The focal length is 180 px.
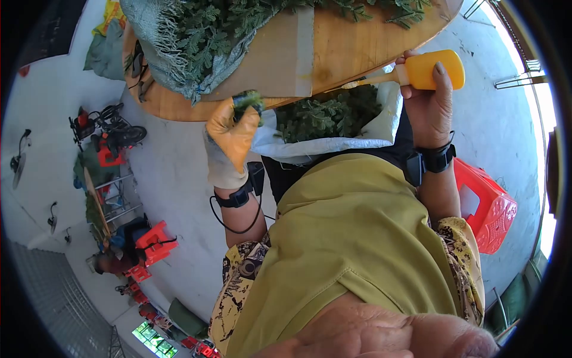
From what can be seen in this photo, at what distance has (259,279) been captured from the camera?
227 mm

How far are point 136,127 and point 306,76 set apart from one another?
7.931 feet

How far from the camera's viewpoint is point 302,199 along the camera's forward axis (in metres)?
0.325

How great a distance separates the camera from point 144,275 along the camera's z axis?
351.3 centimetres

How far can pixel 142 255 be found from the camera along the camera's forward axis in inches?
69.15

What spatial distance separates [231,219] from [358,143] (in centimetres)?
32.5

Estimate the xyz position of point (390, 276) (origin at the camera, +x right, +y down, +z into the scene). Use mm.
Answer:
(123, 115, 153)

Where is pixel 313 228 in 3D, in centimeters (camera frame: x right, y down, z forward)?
(4.9, 8.2, 25.8)

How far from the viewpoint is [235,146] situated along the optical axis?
0.838ft

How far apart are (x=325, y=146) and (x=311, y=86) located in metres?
0.187

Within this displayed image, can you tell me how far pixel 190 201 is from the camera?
69.25 inches

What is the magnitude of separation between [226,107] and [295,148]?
24.7cm

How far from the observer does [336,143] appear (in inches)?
16.54

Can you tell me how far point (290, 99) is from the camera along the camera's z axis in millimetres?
299

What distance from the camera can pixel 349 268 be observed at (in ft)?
0.584

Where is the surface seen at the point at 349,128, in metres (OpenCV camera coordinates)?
(0.191, -0.123, 0.475)

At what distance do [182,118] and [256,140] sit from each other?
8.18 inches

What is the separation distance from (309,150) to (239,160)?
22.6cm
